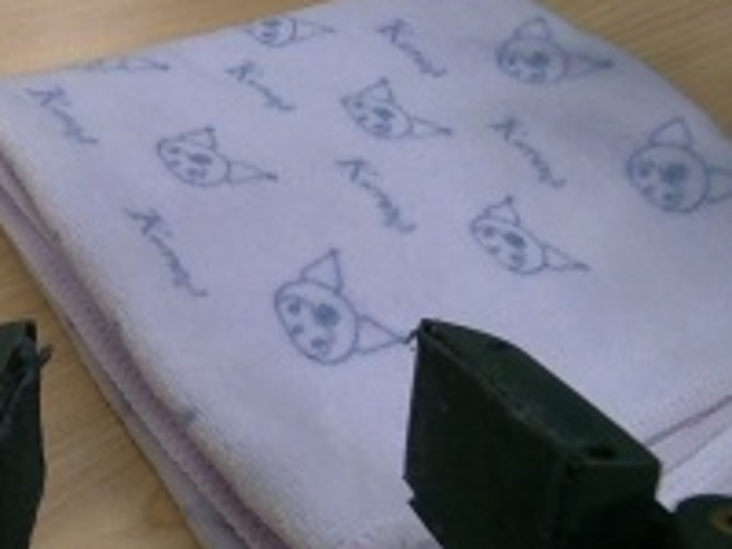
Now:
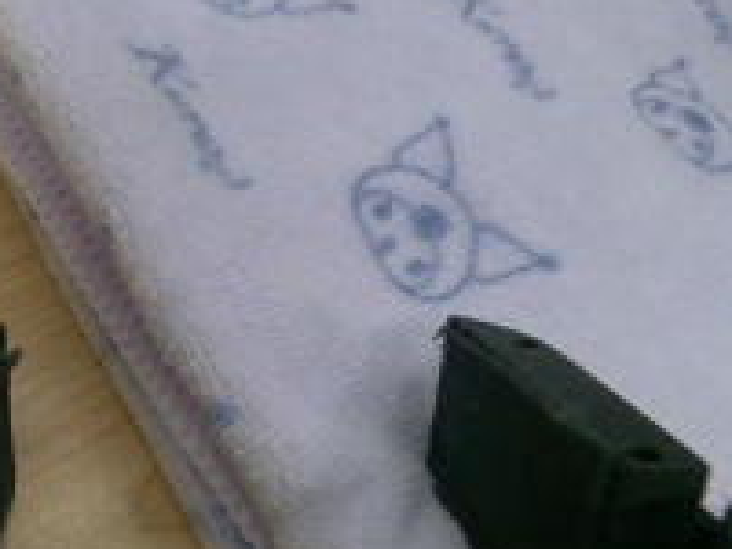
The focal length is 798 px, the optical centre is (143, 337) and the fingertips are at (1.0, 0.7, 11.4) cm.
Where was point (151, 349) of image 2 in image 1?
[146, 392]
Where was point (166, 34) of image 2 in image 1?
[150, 202]
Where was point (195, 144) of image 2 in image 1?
[171, 270]
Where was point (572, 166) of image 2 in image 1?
[425, 273]
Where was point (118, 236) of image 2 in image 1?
[123, 326]
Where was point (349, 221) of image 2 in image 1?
[272, 315]
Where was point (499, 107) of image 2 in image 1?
[374, 239]
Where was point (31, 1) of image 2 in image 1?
[63, 189]
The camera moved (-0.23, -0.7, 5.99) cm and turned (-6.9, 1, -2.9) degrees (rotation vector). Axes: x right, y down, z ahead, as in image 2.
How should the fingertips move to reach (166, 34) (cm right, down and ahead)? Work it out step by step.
In image 1: (150, 202)
Lens distortion: small
With the camera's turn undone = (150, 202) rotated by (6.9, -1, 2.9) degrees = (146, 101)
Disparity in y = 101 - 34 = 67 px
Pixels from centre = 101 - 337 = -236 px
Depth = (focal length * move down - pixels from centre * move ahead) / disparity = (798 * (-0.7) - (-236) * 5.99) / 67 = (-558.6 - (-1413.64)) / 67 = 855.04 / 67 = 12.8 cm
Right of the camera = (x - centre x) * depth / focal length = (166 - 143) * 12.8 / 798 = 0.4 cm
Down from the camera = (y - centre y) * depth / focal length = (34 - 337) * 12.8 / 798 = -4.9 cm
Offset = (right, down, depth) - fingertips = (0.4, -4.9, 12.8) - (1.0, 0.7, 11.4) = (-0.6, -5.6, 1.4) cm
Between the fingers? no
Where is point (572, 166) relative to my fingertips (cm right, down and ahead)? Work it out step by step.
In image 1: (425, 273)
Lens distortion: small
With the camera's turn undone = (425, 273) rotated by (6.9, -1, 2.9) degrees = (419, 190)
Disparity in x = 419 - 572 = -153 px
Pixels from centre = 419 - 143 = 276 px
Depth = (focal length * move right - pixels from centre * move ahead) / disparity = (798 * (-0.23) - 276 * 5.99) / (-153) = (-183.54 - 1653.24) / (-153) = -1836.78 / (-153) = 12.0 cm
Right of the camera = (x - centre x) * depth / focal length = (572 - 143) * 12.0 / 798 = 6.5 cm
Down from the camera = (y - centre y) * depth / focal length = (166 - 337) * 12.0 / 798 = -2.6 cm
Offset = (right, down, depth) - fingertips = (6.5, -2.6, 12.0) - (1.0, 0.7, 11.4) = (5.5, -3.3, 0.6) cm
Between the fingers? no
